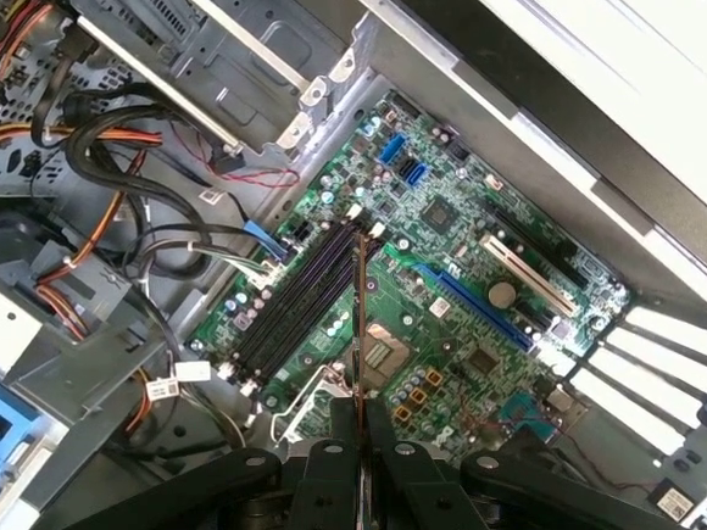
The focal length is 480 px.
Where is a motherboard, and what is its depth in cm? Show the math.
Pixel: (478, 284)
Endpoints: (284, 222), (553, 433)
Apparent size = sqrt((553 - 284)^2 + (433 - 222)^2) = 342 px
Physical size: about 24.7 cm
Depth = focal length * physical size / apparent size = 480 * 24.7 / 342 = 34.7 cm
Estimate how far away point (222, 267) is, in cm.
36.5
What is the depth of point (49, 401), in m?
0.227
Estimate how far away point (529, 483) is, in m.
0.100
